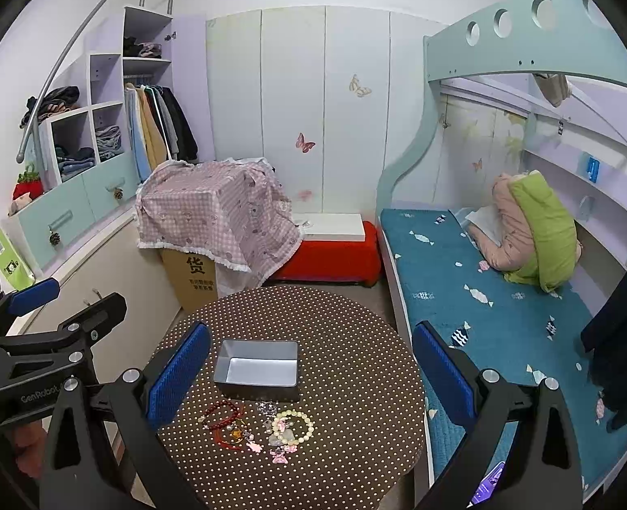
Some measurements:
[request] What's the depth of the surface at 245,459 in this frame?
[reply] Roughly 289 millimetres from the viewpoint.
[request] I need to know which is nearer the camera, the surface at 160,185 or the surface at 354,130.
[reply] The surface at 160,185 is the nearer one.
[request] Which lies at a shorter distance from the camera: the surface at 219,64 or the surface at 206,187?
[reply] Should be the surface at 206,187.
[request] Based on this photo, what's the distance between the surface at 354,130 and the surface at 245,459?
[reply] It's about 1606 millimetres.
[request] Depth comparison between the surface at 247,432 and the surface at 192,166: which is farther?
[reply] The more distant is the surface at 192,166.
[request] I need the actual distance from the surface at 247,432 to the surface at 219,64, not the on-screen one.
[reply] The distance is about 1785 millimetres.
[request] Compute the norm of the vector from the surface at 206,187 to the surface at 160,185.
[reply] It's about 361 millimetres.
